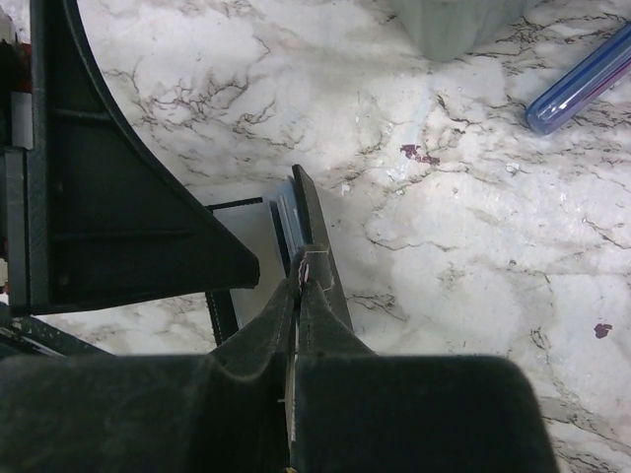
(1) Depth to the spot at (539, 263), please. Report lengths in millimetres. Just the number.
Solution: 225
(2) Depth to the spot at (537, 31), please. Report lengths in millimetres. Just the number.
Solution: 223
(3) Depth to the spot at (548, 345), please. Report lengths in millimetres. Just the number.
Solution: 225
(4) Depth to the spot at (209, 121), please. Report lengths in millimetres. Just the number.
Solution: 275
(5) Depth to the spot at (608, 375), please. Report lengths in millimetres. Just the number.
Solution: 218
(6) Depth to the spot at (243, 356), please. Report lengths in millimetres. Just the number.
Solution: 79
